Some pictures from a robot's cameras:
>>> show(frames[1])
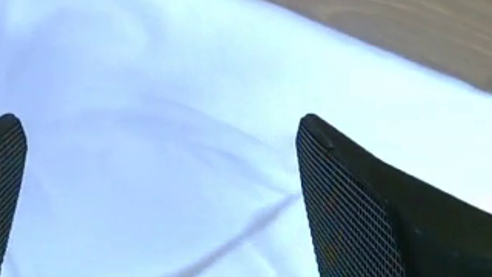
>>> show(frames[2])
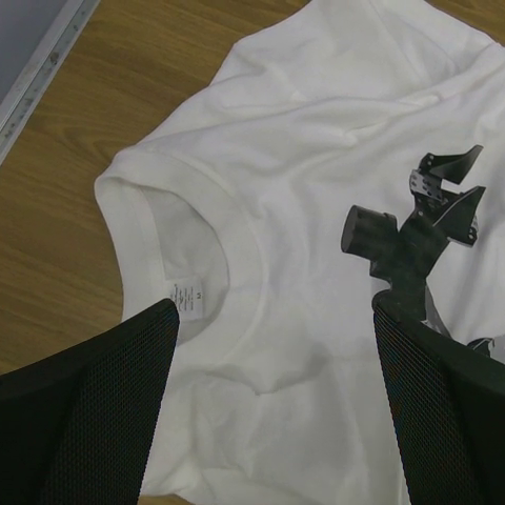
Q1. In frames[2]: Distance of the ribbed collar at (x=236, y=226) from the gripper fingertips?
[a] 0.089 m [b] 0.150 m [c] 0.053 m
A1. [b]

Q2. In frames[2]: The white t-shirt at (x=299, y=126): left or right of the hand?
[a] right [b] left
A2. [a]

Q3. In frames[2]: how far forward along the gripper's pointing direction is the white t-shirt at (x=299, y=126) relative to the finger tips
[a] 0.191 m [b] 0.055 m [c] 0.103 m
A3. [a]

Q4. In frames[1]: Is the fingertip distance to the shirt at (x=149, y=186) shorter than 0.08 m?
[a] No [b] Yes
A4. [a]

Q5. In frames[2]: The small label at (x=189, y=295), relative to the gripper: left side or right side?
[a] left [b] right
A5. [a]

